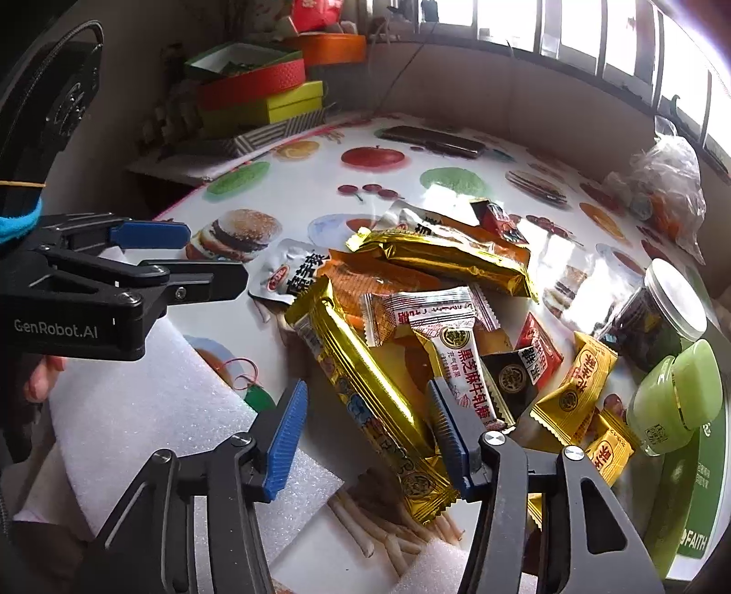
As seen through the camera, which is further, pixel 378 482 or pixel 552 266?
pixel 552 266

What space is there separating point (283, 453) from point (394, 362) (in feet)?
0.269

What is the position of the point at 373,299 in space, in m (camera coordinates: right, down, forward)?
(0.005, -0.007, 0.158)

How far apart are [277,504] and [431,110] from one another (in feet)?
2.267

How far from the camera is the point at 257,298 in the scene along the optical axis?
0.588ft

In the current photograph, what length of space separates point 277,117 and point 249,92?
0.078m

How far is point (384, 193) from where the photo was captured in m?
0.262

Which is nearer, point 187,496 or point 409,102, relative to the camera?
point 187,496

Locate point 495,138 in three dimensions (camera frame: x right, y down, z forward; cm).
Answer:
(26.3, -34.4, 43.9)

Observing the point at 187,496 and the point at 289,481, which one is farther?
the point at 289,481

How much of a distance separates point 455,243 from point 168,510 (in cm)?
19.0

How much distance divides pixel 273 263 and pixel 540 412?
19.1cm

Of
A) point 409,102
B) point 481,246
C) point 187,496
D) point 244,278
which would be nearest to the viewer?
point 187,496

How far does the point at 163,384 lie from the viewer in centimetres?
13.2

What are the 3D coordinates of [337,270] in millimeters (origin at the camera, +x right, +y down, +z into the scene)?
(-17, -26, 181)

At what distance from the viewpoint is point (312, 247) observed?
198mm

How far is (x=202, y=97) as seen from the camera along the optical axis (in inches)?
12.71

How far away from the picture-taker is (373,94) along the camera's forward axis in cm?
52.6

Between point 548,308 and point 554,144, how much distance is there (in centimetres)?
48.4

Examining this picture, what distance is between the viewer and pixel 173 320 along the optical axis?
6.62 inches

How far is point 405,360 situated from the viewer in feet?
0.483

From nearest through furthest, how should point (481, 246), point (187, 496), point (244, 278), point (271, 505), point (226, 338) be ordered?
point (187, 496) < point (271, 505) < point (244, 278) < point (226, 338) < point (481, 246)

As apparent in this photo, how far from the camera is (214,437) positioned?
0.115m
